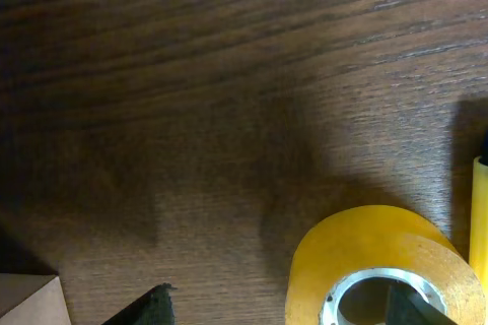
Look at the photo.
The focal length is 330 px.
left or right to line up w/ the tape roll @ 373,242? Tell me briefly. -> From what I can see, right.
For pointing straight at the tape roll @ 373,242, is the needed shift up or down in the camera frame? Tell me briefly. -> Up, in its own frame.
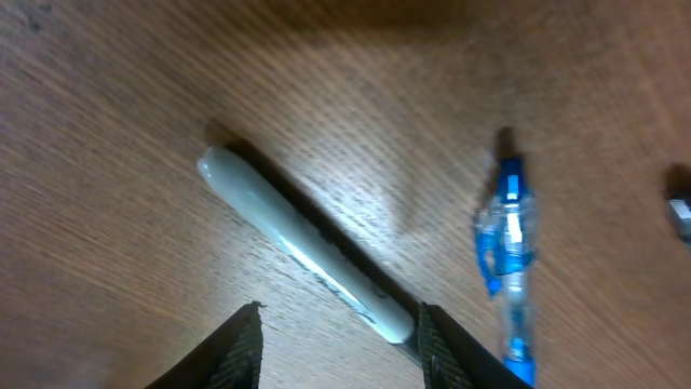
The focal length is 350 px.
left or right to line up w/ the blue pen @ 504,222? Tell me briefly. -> From what I can see, right.
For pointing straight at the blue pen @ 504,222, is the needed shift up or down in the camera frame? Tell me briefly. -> Up, in its own frame.
